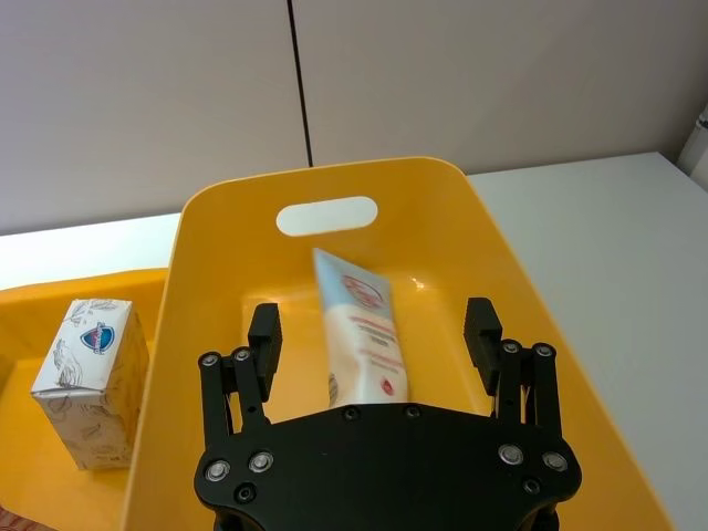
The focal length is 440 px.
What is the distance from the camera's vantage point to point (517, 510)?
9.2 centimetres

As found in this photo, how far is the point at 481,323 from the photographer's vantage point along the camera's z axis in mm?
166

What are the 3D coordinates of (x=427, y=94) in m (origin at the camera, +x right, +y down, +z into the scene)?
(0.062, -0.147, 0.377)

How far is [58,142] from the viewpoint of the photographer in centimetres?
36.5

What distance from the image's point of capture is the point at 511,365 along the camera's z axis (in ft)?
0.469

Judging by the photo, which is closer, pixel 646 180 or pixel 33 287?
pixel 33 287

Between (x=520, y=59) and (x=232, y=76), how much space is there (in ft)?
0.788

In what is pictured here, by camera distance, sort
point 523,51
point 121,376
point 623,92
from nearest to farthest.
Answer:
point 121,376
point 523,51
point 623,92

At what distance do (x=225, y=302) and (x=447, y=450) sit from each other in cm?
24.4

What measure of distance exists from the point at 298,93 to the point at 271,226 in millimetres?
126

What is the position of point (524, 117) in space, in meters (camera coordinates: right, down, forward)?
(0.161, -0.139, 0.412)

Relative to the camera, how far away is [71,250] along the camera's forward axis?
1.349 feet

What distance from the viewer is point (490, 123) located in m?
0.410

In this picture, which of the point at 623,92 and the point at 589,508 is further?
the point at 623,92

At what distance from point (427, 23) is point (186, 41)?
0.598ft

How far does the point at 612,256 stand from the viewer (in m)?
0.371

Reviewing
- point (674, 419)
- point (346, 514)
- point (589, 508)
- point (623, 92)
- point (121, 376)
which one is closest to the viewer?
point (346, 514)

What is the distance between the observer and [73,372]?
0.201 meters

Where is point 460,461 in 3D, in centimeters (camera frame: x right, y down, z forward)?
(2.5, 4.7, 10.2)

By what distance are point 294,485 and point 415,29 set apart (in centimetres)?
33.6

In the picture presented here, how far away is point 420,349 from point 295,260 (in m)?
0.115

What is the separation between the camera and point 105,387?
0.656 ft
